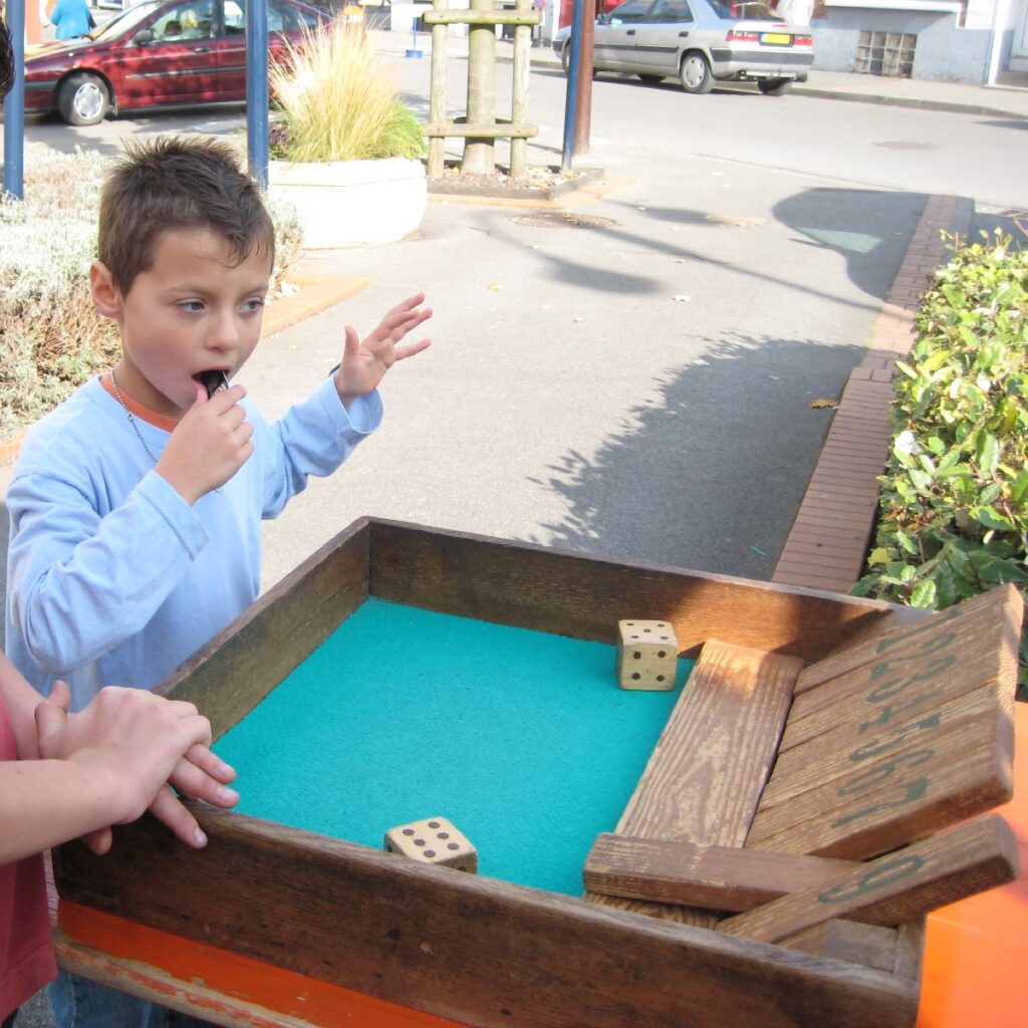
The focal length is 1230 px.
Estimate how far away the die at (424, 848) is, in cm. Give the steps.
Opposite edges: (384, 834), (477, 856)
Real size: about 11.6 cm
Size in pixels = sqrt((477 - 384)^2 + (856 - 834)^2) = 96 px
Distance = focal length * real size / size in pixels = 1230 * 11.6 / 96 = 148.6 cm
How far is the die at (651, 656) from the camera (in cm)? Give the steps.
Opposite edges: (647, 620), (647, 692)
Real size: about 11.9 cm
Size in pixels = 692 - 620 = 72 px
Distance = focal length * real size / size in pixels = 1230 * 11.9 / 72 = 203.3 cm
